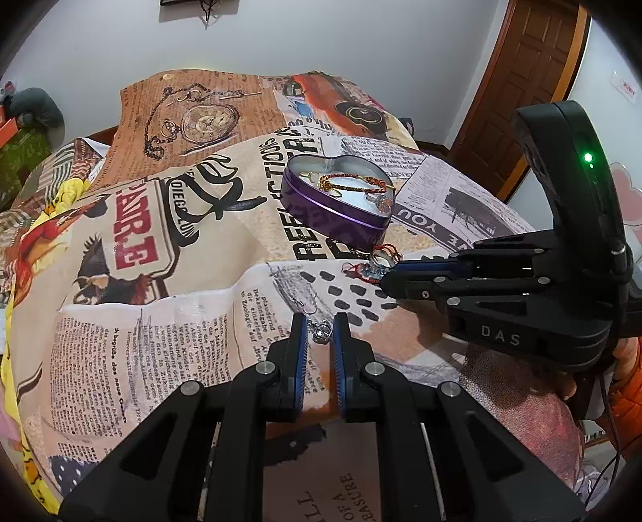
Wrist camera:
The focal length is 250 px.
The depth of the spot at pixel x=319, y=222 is 191 mm.
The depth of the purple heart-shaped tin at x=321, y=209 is 183 mm.
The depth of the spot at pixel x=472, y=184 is 323 mm.
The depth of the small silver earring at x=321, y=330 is 131 mm.
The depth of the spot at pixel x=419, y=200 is 259 mm.
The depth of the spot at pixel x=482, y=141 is 1545 mm.
